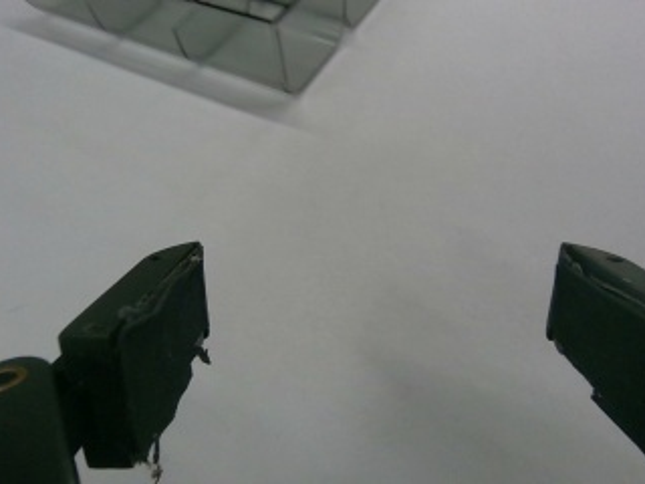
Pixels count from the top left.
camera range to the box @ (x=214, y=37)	24.9 cm
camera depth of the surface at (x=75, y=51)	25.5 cm
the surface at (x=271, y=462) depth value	13.9 cm
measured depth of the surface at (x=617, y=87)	20.8 cm
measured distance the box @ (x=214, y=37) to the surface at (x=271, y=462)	22.0 cm
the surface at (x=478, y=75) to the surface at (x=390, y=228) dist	10.3 cm
